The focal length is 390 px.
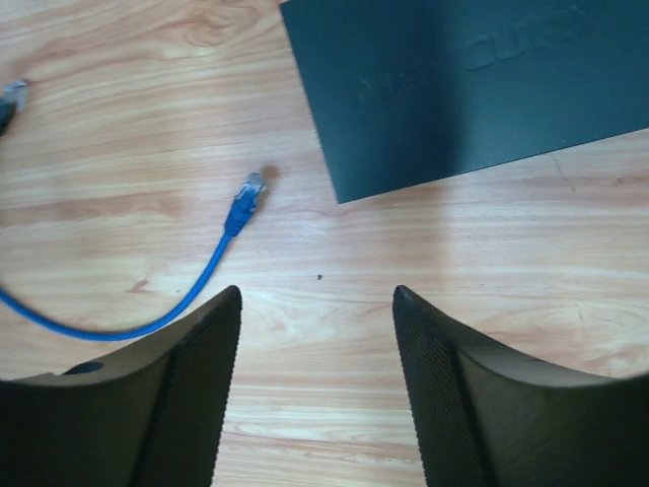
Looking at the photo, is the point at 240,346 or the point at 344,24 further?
the point at 240,346

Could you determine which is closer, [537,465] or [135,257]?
[537,465]

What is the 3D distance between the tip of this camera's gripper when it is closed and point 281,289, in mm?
118

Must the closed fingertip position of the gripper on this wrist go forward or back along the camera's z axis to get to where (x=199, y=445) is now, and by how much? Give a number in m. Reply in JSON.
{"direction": "back", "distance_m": 0.051}

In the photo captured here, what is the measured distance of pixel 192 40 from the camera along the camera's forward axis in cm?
22.1

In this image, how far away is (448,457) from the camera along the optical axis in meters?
0.09

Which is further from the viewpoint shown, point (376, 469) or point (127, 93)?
point (376, 469)

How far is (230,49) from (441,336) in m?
0.20

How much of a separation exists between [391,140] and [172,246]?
0.552ft

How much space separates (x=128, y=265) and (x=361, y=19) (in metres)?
0.23

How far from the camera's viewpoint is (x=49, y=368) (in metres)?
0.35

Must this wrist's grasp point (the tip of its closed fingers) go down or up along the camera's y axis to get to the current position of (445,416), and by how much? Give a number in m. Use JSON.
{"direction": "down", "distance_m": 0.020}

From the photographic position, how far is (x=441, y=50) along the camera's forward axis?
171 millimetres

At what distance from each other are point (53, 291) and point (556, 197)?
1.200 feet

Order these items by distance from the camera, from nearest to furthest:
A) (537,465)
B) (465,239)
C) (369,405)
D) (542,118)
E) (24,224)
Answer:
(537,465) < (542,118) < (465,239) < (369,405) < (24,224)

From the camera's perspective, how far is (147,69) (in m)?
0.23

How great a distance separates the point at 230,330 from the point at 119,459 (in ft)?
0.22

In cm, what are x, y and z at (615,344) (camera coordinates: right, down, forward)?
(16.9, 5.9, 22.2)

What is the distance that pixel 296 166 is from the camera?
0.23 metres

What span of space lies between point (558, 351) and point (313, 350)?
153mm

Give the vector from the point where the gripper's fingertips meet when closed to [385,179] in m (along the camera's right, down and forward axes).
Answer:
(0.034, -0.052, 0.048)

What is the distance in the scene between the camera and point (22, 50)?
24.9 cm

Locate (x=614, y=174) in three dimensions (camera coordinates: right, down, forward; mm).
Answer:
(147, -34, 193)

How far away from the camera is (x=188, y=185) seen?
0.25 meters

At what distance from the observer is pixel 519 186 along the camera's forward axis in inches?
8.10

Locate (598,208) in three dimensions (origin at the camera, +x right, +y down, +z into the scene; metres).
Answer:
(0.144, -0.017, 0.200)

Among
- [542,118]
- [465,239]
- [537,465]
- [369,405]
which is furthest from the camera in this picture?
[369,405]
